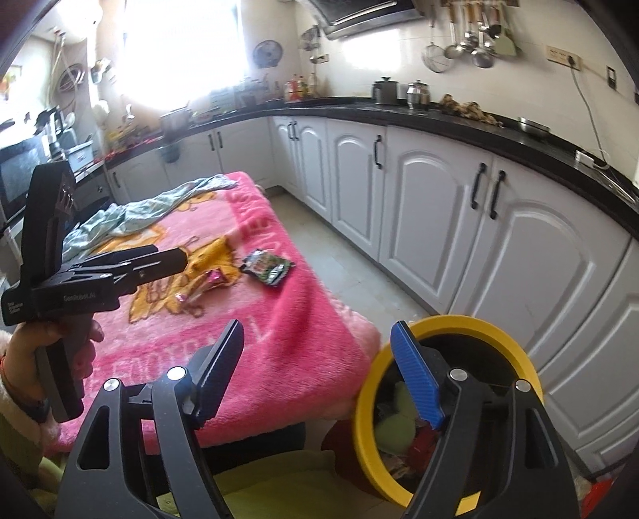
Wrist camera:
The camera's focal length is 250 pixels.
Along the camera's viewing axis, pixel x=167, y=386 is 6 centimeters out.
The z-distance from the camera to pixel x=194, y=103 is 162 centimeters.
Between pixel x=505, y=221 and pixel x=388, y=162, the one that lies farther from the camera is pixel x=388, y=162.
